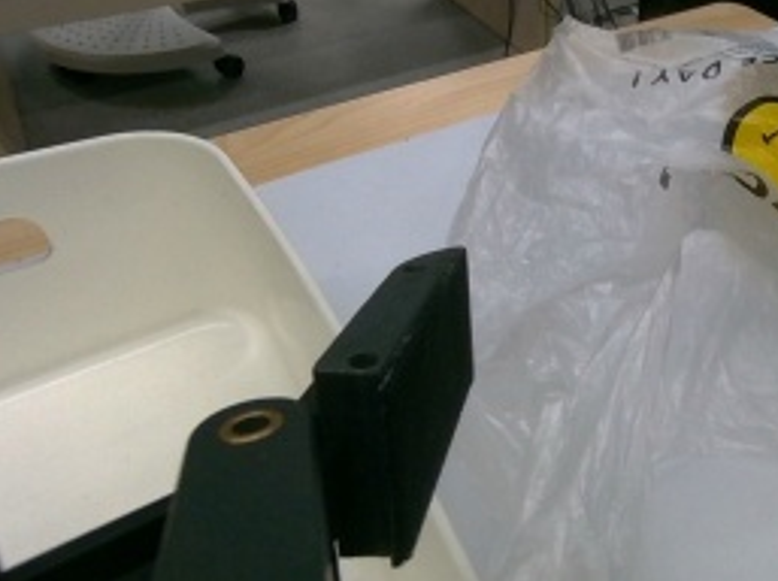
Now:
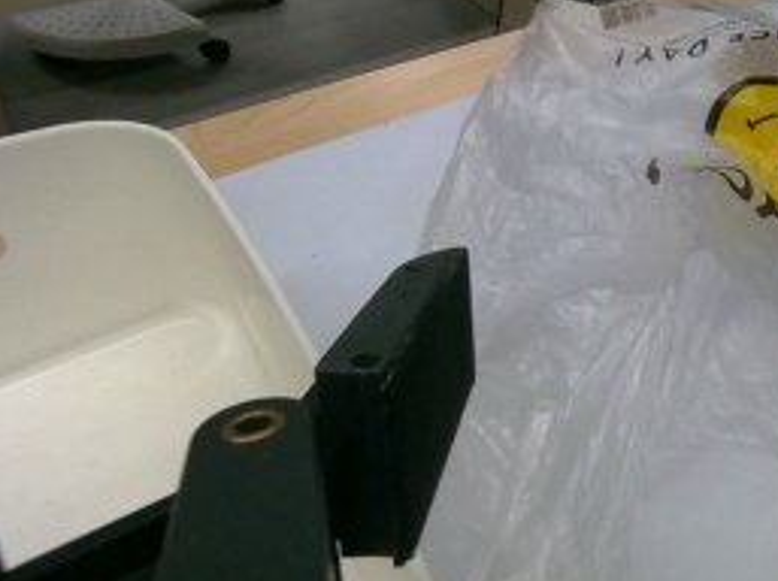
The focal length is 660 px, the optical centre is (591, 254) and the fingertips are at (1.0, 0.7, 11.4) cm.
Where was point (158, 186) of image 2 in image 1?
[198, 194]
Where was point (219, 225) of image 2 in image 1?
[258, 231]
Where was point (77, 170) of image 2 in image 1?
[122, 178]
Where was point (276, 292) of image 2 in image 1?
[316, 294]
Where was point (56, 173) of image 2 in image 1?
[102, 181]
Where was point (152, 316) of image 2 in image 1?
[183, 320]
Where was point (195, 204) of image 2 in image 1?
[233, 211]
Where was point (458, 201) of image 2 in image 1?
[479, 213]
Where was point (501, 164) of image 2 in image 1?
[521, 177]
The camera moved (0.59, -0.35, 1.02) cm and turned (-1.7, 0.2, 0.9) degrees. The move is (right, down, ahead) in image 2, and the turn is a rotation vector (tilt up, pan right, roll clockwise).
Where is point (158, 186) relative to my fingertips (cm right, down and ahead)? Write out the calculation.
In image 1: (198, 194)
Lens distortion: small
Without the rotation = (198, 194) rotated by (1.7, -0.2, -0.9) degrees = (193, 180)
Disparity in x = 193 - 158 = 35 px
Pixels from centre = 193 - 591 = -398 px
Depth = (focal length * move right - pixels from centre * move ahead) / disparity = (660 * 0.59 - (-398) * 1.02) / 35 = (389.4 - (-405.96)) / 35 = 795.36 / 35 = 22.7 cm
Right of the camera = (x - centre x) * depth / focal length = (158 - 591) * 22.7 / 660 = -14.9 cm
Down from the camera = (y - centre y) * depth / focal length = (186 - 254) * 22.7 / 660 = -2.3 cm
Offset = (right, down, depth) - fingertips = (-14.9, -2.3, 22.7) - (1.0, 0.7, 11.4) = (-15.9, -3.0, 11.3) cm
Would the fingertips close on that exact spot? no
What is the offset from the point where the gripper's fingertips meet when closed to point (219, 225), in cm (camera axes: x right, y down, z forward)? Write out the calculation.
In image 1: (258, 231)
Lens distortion: small
Without the rotation = (258, 231) rotated by (1.7, -0.2, -0.9) degrees = (254, 217)
Disparity in x = 254 - 219 = 35 px
Pixels from centre = 254 - 591 = -337 px
Depth = (focal length * move right - pixels from centre * move ahead) / disparity = (660 * 0.59 - (-337) * 1.02) / 35 = (389.4 - (-343.74)) / 35 = 733.14 / 35 = 20.9 cm
Right of the camera = (x - centre x) * depth / focal length = (219 - 591) * 20.9 / 660 = -11.8 cm
Down from the camera = (y - centre y) * depth / focal length = (225 - 254) * 20.9 / 660 = -0.9 cm
Offset = (right, down, depth) - fingertips = (-11.8, -0.9, 20.9) - (1.0, 0.7, 11.4) = (-12.8, -1.6, 9.5) cm
Would the fingertips close on that exact spot? no
